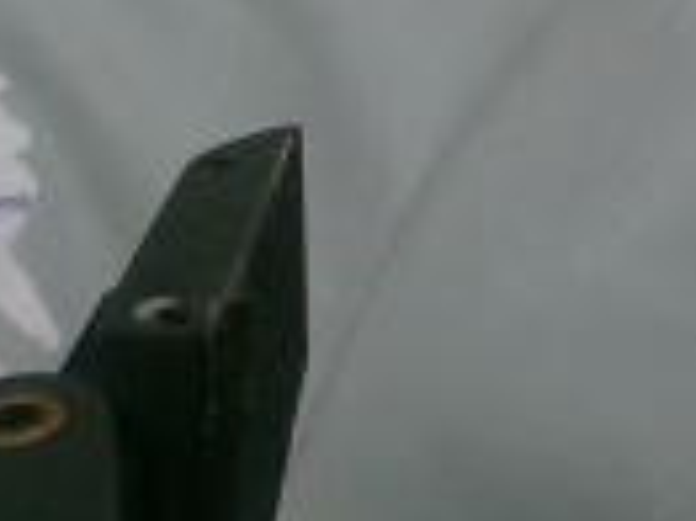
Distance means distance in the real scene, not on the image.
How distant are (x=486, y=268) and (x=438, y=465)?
0.113 ft

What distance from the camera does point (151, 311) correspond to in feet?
0.257

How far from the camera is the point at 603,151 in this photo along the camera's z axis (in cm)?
19.5

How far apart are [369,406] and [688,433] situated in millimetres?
46

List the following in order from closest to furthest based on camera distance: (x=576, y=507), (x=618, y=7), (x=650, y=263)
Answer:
(x=576, y=507) < (x=650, y=263) < (x=618, y=7)

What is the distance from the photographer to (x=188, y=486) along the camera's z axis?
7.8 centimetres

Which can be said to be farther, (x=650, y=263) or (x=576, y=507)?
(x=650, y=263)

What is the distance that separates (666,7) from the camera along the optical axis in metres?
0.214

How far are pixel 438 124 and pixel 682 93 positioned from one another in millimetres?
44

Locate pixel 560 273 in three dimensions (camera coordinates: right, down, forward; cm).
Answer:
(3.4, 0.2, 18.1)

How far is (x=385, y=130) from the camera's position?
0.204 m

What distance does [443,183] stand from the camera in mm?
195

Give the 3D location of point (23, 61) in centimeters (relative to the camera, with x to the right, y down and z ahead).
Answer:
(-6.2, -3.9, 22.5)

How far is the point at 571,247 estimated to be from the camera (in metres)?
0.184

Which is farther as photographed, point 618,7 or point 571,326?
point 618,7

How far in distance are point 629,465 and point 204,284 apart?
9.8 centimetres

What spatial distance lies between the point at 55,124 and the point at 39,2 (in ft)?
0.120

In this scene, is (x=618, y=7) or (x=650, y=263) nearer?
(x=650, y=263)

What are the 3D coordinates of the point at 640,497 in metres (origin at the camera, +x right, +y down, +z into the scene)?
(0.040, 0.032, 0.158)

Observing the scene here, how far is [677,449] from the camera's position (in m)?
0.161

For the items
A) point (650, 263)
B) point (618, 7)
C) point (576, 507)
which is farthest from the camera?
point (618, 7)

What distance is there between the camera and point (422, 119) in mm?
204

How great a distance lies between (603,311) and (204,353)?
112 mm
